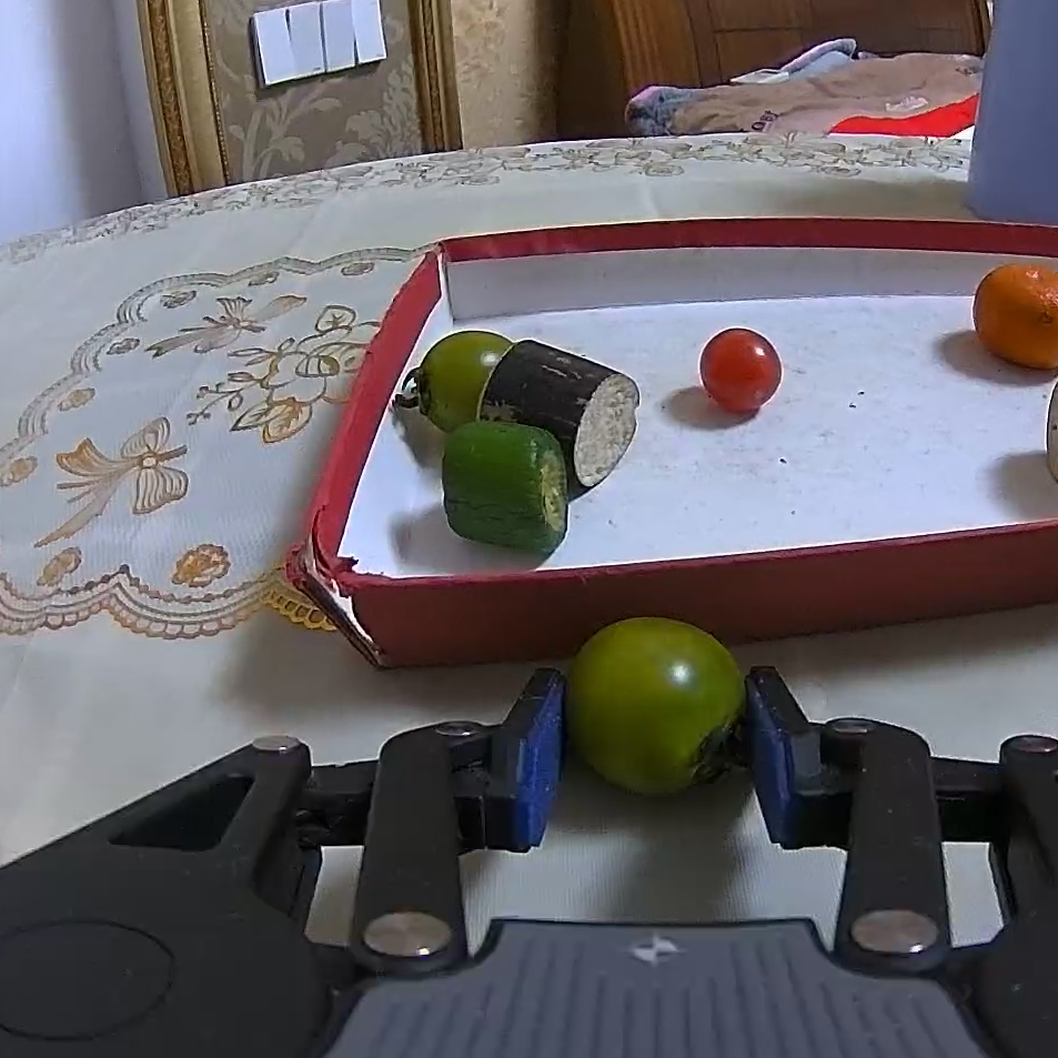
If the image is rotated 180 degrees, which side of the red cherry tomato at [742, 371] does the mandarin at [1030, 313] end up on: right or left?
left
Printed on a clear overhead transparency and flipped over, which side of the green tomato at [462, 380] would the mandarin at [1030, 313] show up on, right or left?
left
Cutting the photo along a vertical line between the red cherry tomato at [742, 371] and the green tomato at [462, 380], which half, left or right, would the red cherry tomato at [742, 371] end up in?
right
